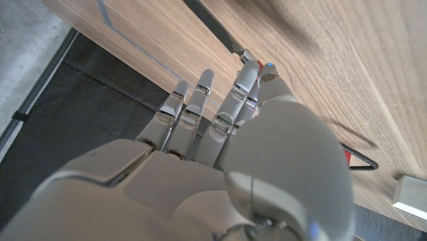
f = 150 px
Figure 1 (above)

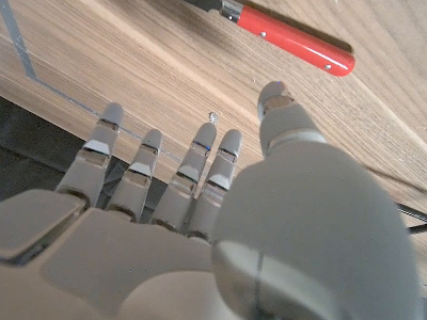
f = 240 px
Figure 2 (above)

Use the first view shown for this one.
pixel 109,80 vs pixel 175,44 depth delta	0.298 m
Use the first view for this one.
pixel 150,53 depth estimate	0.376 m
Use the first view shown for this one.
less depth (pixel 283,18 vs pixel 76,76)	pixel 283,18
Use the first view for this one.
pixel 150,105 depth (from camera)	0.640 m
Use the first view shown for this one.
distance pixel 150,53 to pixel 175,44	0.133 m
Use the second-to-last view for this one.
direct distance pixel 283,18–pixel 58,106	0.728 m
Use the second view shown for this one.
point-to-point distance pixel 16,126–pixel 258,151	0.634 m
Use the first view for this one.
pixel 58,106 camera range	0.523 m
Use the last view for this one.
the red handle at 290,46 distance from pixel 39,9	0.254 m
